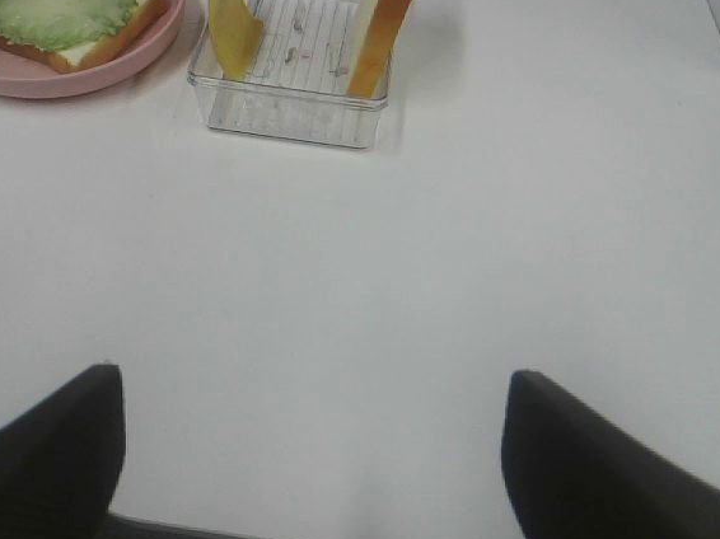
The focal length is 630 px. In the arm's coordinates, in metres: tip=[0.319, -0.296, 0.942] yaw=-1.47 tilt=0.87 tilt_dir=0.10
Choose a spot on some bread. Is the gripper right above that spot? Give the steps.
Bread: pixel (85, 55)
Spot straight below the gripper: (309, 528)
Offset right in the picture ~ -0.158 m
Offset up in the picture ~ 0.309 m
Picture right, in the arm's axes = (cos(yaw), sin(yaw)) = (cos(-1.47), sin(-1.47)) = (0.101, -0.995)
Picture up, in the arm's axes = (-sin(yaw), cos(yaw)) = (0.995, 0.101)
Move = offset right * picture right + offset up * picture up = -0.158 * (0.101, -0.995) + 0.309 * (0.995, 0.101) = (0.291, 0.188) m
Target = tip + move = (0.319, -0.296) + (0.291, 0.188) = (0.610, -0.108) m
Distance to move = sqrt(0.291**2 + 0.188**2) = 0.346 m
Lined up (within 0.02 m)? 0.346 >= 0.02, so no
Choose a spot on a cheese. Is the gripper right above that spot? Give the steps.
Cheese: pixel (235, 32)
Spot straight below the gripper: (309, 528)
Offset right in the picture ~ -0.054 m
Offset up in the picture ~ 0.337 m
Picture right, in the arm's axes = (cos(yaw), sin(yaw)) = (cos(-1.47), sin(-1.47)) = (0.101, -0.995)
Picture up, in the arm's axes = (-sin(yaw), cos(yaw)) = (0.995, 0.101)
Move = offset right * picture right + offset up * picture up = -0.054 * (0.101, -0.995) + 0.337 * (0.995, 0.101) = (0.330, 0.088) m
Target = tip + move = (0.319, -0.296) + (0.330, 0.088) = (0.649, -0.208) m
Distance to move = sqrt(0.330**2 + 0.088**2) = 0.342 m
Lined up (within 0.02 m)? 0.342 >= 0.02, so no
